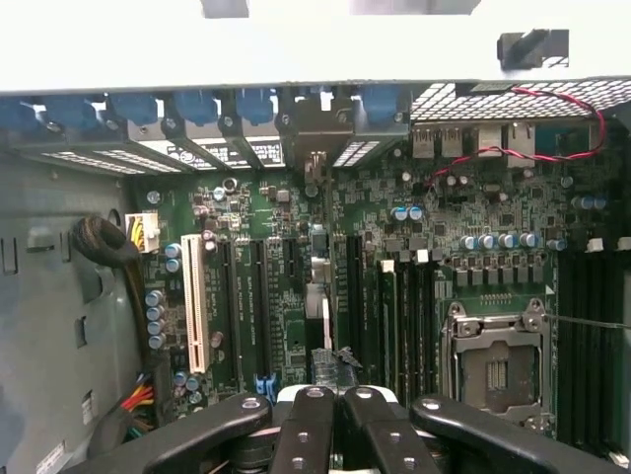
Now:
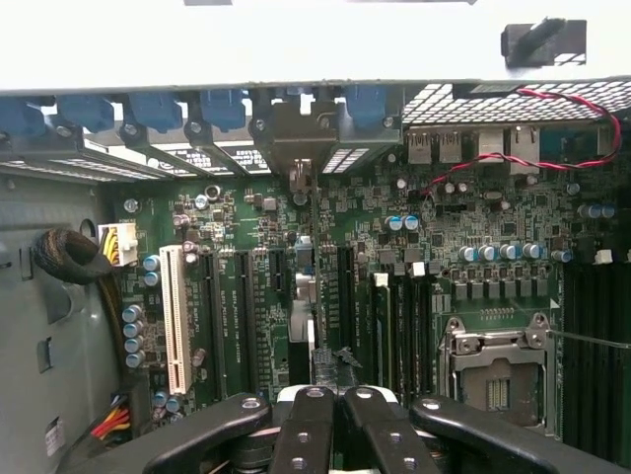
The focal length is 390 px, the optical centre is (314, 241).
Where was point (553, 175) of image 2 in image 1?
[548, 169]
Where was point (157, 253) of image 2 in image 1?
[178, 241]
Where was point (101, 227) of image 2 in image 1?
[127, 216]
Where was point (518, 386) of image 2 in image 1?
[515, 367]
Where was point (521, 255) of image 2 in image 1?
[518, 244]
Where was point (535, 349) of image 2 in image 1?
[532, 332]
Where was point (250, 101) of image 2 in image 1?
[277, 98]
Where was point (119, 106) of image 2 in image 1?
[161, 102]
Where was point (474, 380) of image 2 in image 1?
[474, 361]
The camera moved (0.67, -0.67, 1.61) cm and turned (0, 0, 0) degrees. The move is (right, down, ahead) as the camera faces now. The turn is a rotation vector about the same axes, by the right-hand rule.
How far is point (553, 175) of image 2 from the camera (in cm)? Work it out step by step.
In image 1: (548, 169)
Lens distortion: small
Without the rotation = (548, 169) rotated by (0, 0, 0) degrees = (548, 169)
Parallax in y = 169 - 175 = -6 px, too small to triangulate
Depth: about 24.0 cm
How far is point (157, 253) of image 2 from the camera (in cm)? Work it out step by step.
In image 1: (178, 241)
Lens distortion: small
Without the rotation = (178, 241) rotated by (0, 0, 0) degrees = (178, 241)
Parallax in x = 178 - 157 = 21 px
Pixels from centre = 178 - 314 = -136 px
Depth = (focal length * move right - pixels from centre * move ahead) / parallax = (390 * 0.67 - (-136) * 1.61) / 21 = (261.3 - (-218.96)) / 21 = 480.26 / 21 = 22.9 cm
